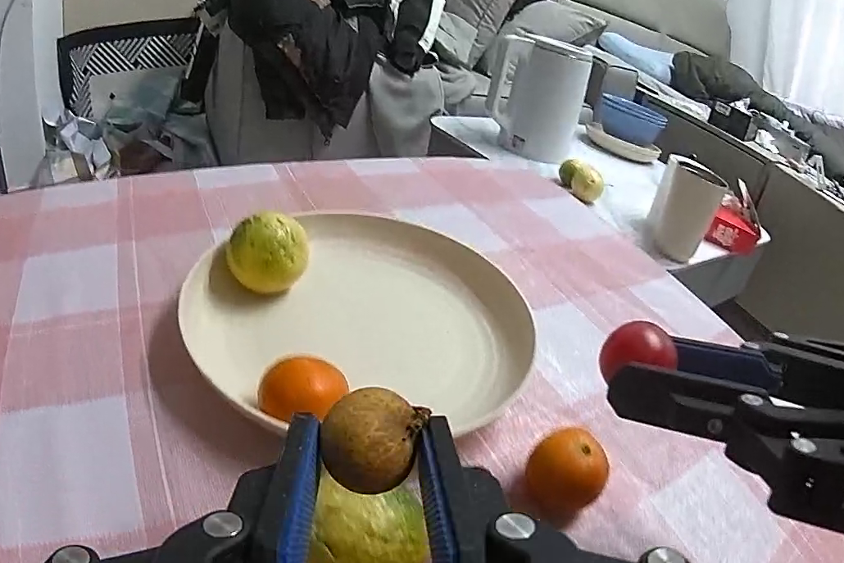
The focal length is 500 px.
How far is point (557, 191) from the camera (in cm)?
52.0
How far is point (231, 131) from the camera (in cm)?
120.0
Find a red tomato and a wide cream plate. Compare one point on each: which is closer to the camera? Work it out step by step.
Red tomato: pixel (639, 341), depth: about 16.1 cm
Wide cream plate: pixel (398, 304), depth: about 31.5 cm
Compare the depths: 16.1 < 31.5
Answer: red tomato
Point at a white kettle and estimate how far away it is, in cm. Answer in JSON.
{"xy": [539, 119], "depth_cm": 82.1}
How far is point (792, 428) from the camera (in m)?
0.10
